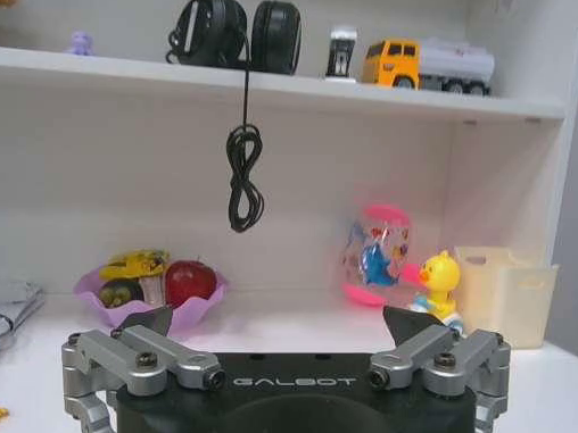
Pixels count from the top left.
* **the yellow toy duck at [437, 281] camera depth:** 65.9 cm.
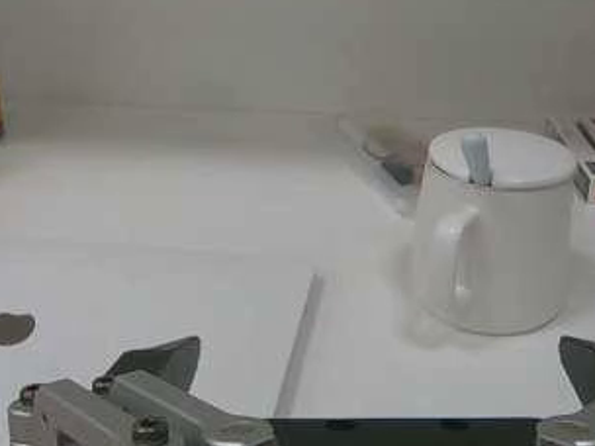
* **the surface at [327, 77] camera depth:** 76.3 cm.
